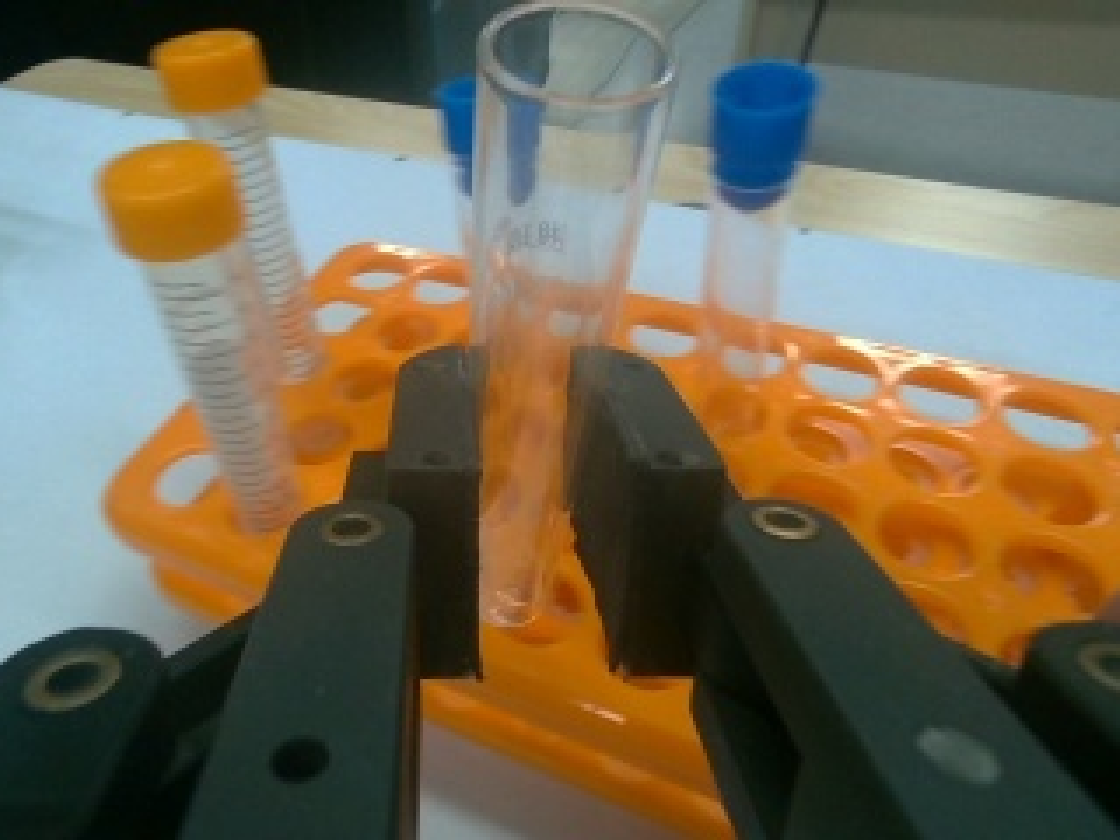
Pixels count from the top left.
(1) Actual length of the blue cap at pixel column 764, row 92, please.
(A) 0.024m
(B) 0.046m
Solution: (A)
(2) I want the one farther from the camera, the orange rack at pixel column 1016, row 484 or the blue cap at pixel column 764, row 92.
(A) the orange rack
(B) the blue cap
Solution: (A)
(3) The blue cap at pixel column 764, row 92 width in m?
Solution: 0.015m
